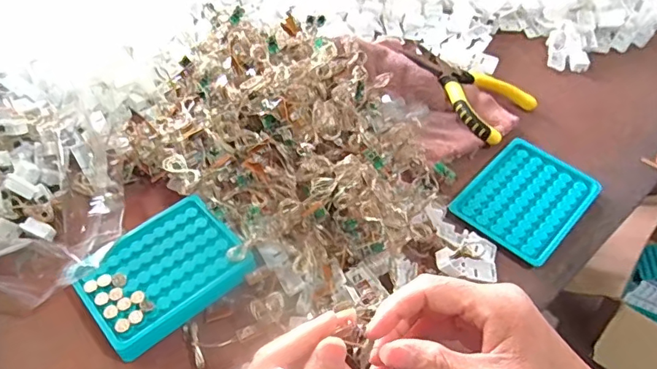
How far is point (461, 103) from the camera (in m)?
0.54
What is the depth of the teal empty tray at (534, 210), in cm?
47.6
